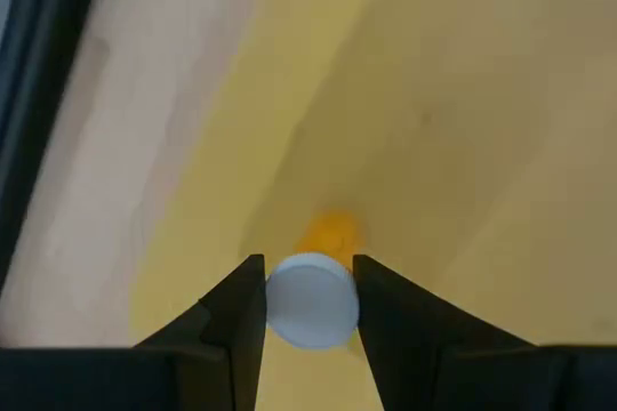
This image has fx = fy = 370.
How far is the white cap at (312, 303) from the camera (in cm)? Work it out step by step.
Real size ≈ 2.7 cm
Opposite edges: (312, 252), (312, 348)
Size in the image = 348 - 252 = 96 px
Distance = focal length · real size / size in the image = 370 · 2.7 / 96 = 10.4 cm
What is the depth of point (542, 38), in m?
0.126
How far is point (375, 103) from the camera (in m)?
0.147
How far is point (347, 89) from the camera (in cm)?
14.9
